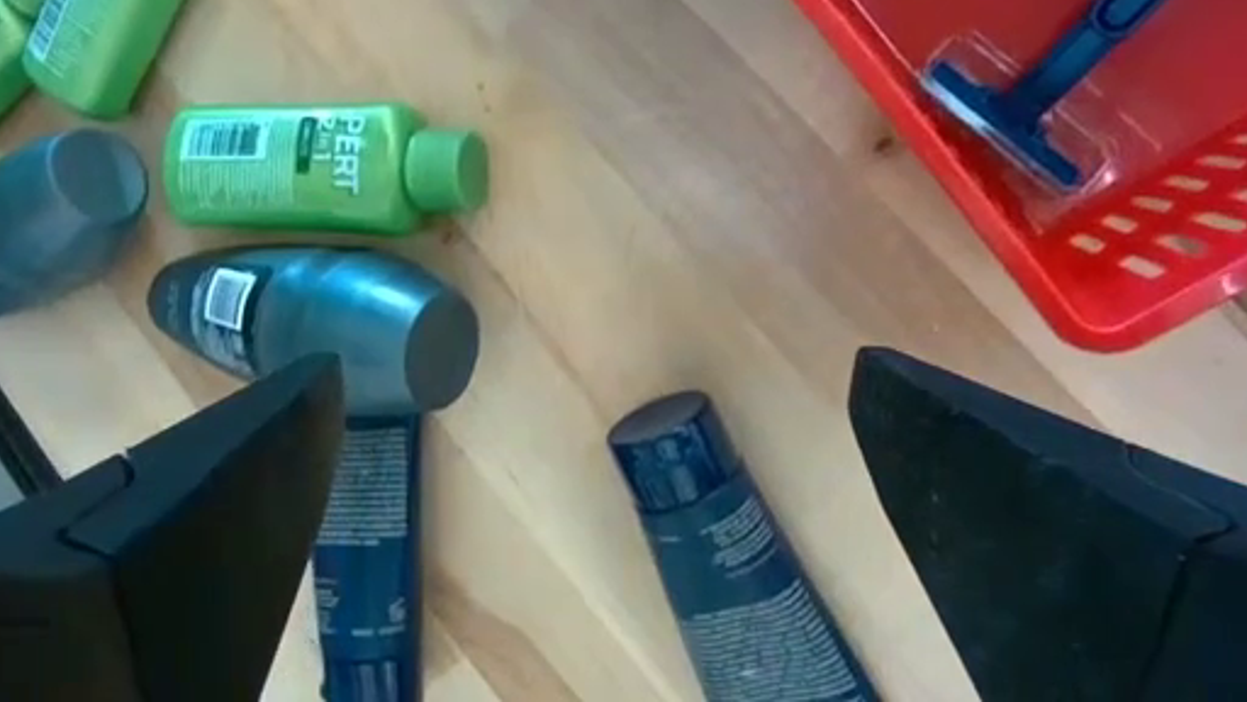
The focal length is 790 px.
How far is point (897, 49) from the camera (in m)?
0.186
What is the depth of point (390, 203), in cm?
21.3
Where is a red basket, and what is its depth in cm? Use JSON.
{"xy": [1204, 223], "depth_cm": 14.2}
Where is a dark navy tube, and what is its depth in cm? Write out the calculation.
Location: (770, 654)
Edge pixels: (670, 604), (785, 539)
Apparent size = √((785 − 670)² + (604 − 539)²) = 132 px
True size ≈ 3.3 cm
Distance from the camera = focal length × true size ÷ apparent size = 790 × 3.3 ÷ 132 = 19.8 cm
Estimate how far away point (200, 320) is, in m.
0.229
